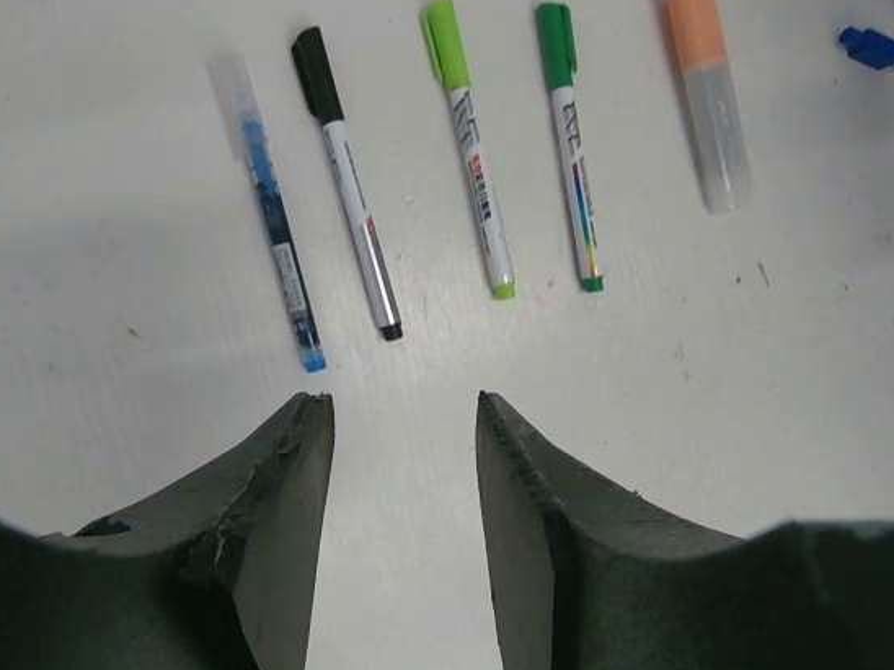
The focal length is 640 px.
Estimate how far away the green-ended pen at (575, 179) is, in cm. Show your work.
Real span ≈ 13.7 cm
Edge pixels: (552, 4), (590, 290)
Apparent span = √((590 - 552)² + (290 - 4)²) = 289 px
Distance from the camera = focal length · real span / apparent span = 640 · 13.7 / 289 = 30.3 cm
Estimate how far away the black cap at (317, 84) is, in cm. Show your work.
Real span ≈ 4.1 cm
Edge pixels: (302, 31), (329, 123)
Apparent span = √((329 - 302)² + (123 - 31)²) = 96 px
Distance from the camera = focal length · real span / apparent span = 640 · 4.1 / 96 = 27.3 cm
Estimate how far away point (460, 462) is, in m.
0.306
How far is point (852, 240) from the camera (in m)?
0.358
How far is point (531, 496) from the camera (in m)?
0.086
